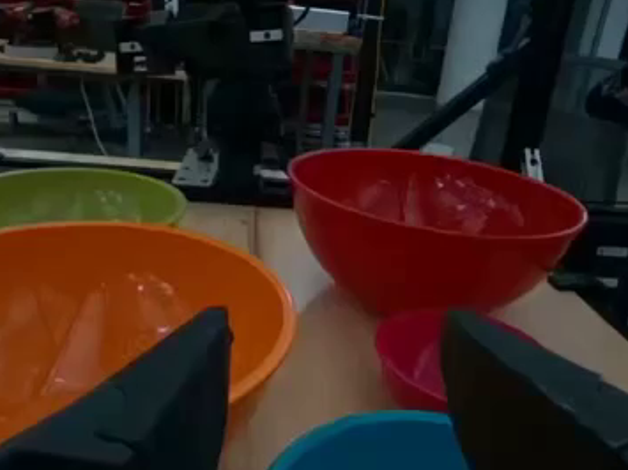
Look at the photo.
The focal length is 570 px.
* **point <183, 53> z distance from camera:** 51.7 centimetres
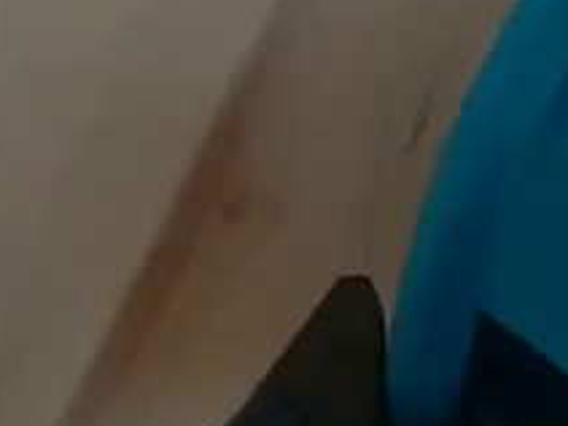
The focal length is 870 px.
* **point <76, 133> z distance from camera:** 14.4 centimetres
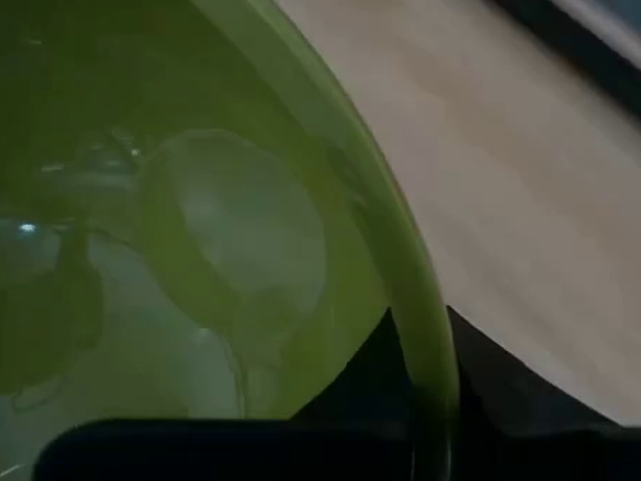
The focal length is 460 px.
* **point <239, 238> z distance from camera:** 13.9 centimetres
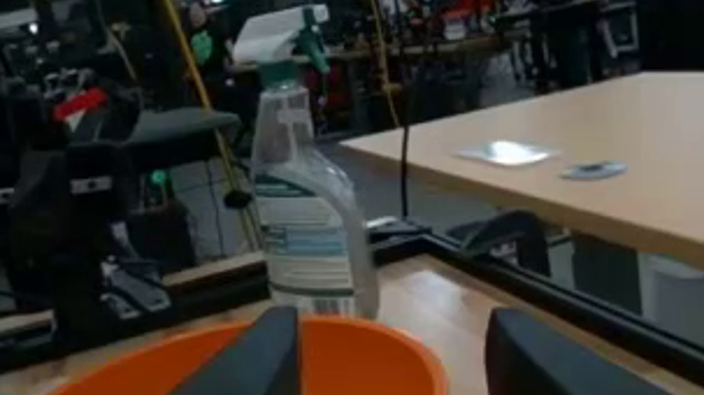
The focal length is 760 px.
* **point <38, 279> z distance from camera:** 71.1 centimetres
